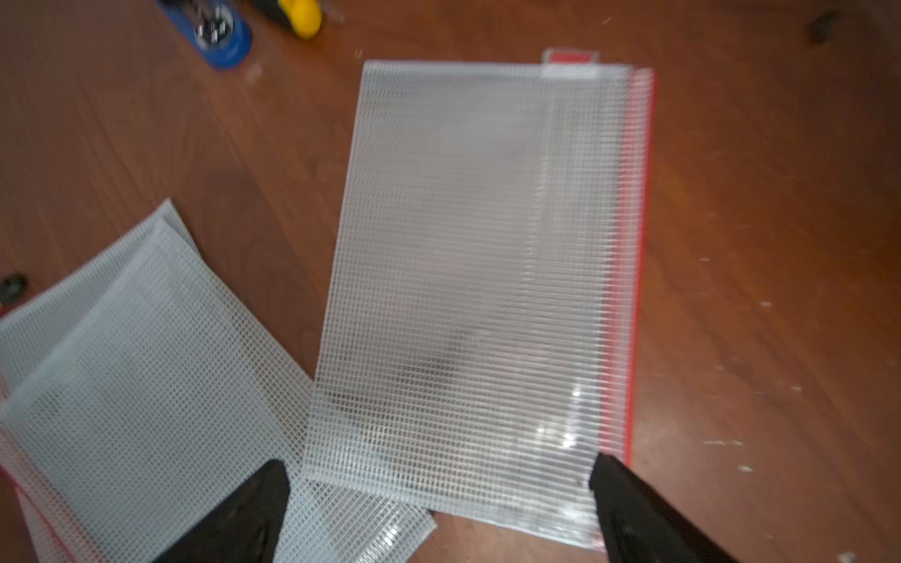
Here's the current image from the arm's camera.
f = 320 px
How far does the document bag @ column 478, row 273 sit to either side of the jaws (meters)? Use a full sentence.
The lateral move that lines the hand up with the document bag @ column 478, row 273 is 0.019 meters to the right.
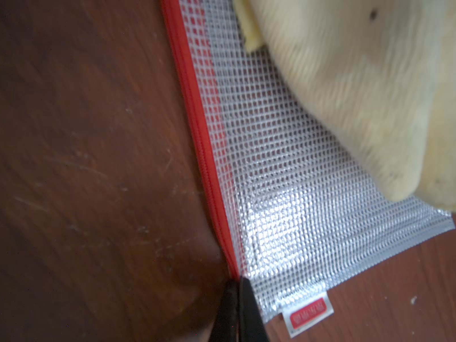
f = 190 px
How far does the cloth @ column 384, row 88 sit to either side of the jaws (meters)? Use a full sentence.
The lateral move that lines the hand up with the cloth @ column 384, row 88 is 0.048 meters to the right.
